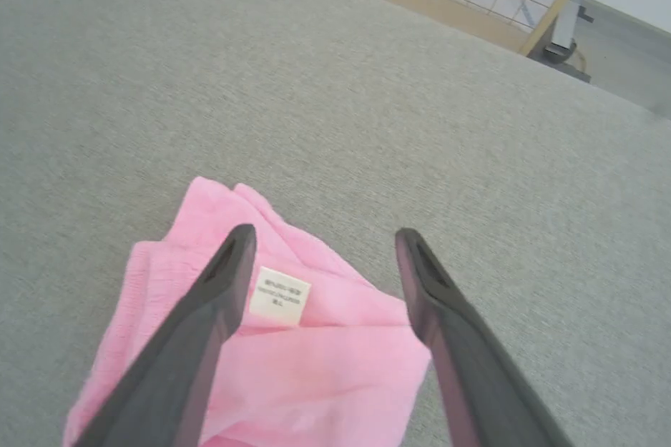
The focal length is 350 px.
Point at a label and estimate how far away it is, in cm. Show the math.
Pixel: (279, 295)
Edge pixels: (272, 319), (286, 275)
Apparent span = sqrt((286 - 272)**2 + (319 - 275)**2) = 46 px
Physical span ~ 2.3 cm
Depth = focal length * physical span / apparent span = 350 * 2.3 / 46 = 17.5 cm
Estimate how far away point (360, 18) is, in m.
0.298
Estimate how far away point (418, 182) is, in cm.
23.7
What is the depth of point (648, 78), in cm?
70.1
